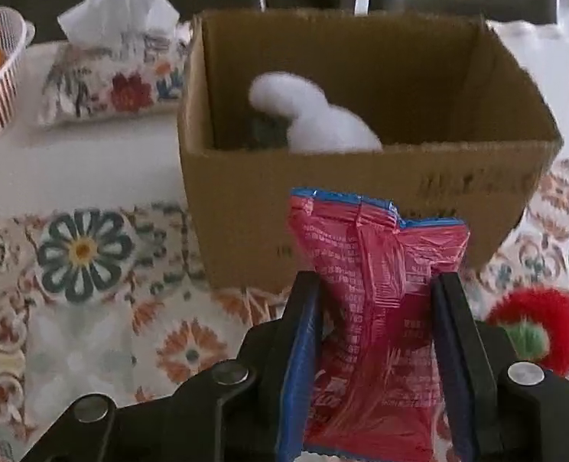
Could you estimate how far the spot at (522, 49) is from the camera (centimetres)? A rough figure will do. 58 cm
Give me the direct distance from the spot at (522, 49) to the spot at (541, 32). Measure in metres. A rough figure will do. 0.08 m
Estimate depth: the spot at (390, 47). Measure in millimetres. 349 mm
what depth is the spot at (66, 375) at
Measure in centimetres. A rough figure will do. 32 cm
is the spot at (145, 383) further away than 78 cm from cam Nope
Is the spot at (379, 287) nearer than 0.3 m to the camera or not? Yep
